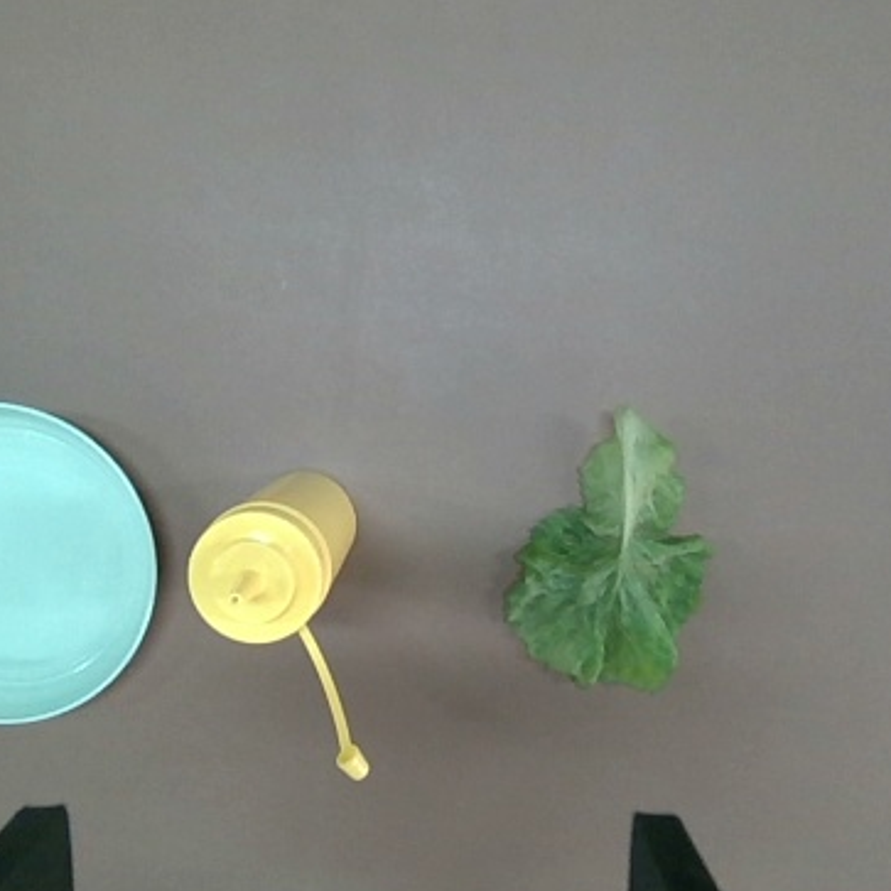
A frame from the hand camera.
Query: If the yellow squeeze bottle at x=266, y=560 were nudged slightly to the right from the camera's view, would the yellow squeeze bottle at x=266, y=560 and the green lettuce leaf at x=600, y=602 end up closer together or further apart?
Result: closer together
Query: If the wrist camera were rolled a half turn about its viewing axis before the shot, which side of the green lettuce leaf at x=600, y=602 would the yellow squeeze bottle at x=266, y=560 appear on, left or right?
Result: right
